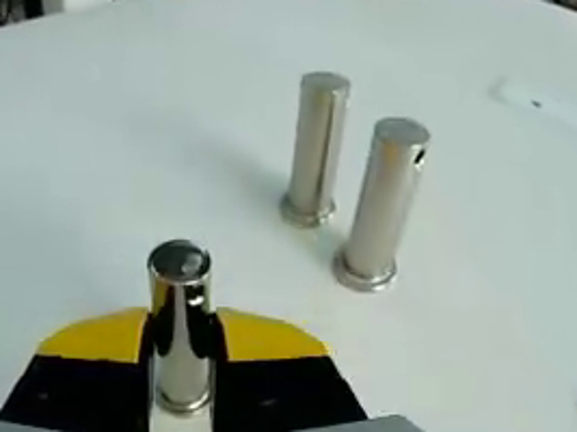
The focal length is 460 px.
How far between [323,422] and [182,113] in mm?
238

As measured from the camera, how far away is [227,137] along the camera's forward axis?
0.841 feet

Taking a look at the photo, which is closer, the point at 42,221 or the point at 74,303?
the point at 74,303

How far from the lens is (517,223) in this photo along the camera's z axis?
0.709 ft

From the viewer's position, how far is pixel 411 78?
350 mm

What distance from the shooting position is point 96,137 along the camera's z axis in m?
0.242

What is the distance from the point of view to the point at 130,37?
1.260 feet

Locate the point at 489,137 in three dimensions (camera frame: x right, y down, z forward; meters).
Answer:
(0.136, -0.043, 0.284)

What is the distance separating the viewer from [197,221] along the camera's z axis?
19.9 cm

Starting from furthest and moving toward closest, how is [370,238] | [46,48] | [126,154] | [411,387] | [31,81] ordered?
1. [46,48]
2. [31,81]
3. [126,154]
4. [370,238]
5. [411,387]

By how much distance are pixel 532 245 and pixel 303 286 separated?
11.8 cm

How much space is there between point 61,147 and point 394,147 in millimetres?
182

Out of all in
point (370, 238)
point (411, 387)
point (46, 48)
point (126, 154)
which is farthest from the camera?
point (46, 48)

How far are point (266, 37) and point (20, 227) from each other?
300 mm

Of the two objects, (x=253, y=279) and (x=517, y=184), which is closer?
(x=253, y=279)

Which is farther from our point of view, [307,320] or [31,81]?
[31,81]

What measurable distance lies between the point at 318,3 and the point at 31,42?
1.151 ft

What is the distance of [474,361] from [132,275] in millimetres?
133

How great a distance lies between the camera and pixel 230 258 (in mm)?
184

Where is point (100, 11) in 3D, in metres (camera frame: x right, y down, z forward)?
(-0.209, -0.231, 0.452)

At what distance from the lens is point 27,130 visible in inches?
9.47

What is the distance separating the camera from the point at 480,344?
0.159 meters

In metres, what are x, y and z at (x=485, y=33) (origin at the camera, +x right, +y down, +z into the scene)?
(0.251, -0.198, 0.492)
